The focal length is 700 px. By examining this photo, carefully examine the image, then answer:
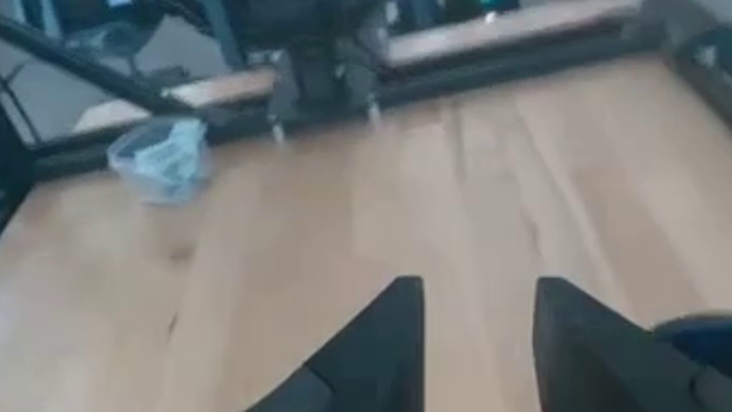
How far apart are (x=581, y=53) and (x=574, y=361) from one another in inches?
28.66

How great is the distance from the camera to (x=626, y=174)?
1.891 ft

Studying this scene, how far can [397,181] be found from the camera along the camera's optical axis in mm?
648

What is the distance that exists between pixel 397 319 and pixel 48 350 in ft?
1.786

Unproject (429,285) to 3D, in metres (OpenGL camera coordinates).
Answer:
(0.049, -0.059, -0.522)

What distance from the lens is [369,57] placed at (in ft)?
2.572

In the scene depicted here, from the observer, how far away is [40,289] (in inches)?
25.04

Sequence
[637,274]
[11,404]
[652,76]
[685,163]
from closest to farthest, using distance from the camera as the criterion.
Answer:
[637,274] → [11,404] → [685,163] → [652,76]

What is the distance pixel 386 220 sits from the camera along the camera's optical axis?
0.604 metres

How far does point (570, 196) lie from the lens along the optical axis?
56.9cm

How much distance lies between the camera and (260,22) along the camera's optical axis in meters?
0.717

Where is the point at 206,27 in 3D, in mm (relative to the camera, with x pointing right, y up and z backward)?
(-519, 590, -2361)

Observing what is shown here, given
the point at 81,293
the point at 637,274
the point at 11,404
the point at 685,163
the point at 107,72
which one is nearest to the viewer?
the point at 637,274

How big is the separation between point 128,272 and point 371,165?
23.9 centimetres

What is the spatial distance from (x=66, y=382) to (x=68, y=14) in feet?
6.824

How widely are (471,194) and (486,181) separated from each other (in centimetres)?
2.2

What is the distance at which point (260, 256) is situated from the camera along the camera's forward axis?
0.601 metres

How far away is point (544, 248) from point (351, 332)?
1.508 feet

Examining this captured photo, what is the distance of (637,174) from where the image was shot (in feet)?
1.877

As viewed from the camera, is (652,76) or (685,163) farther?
(652,76)

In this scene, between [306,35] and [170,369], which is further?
[306,35]

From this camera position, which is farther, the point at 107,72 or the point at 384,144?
the point at 107,72

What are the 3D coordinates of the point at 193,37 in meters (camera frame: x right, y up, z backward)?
(-0.589, 0.581, -2.478)
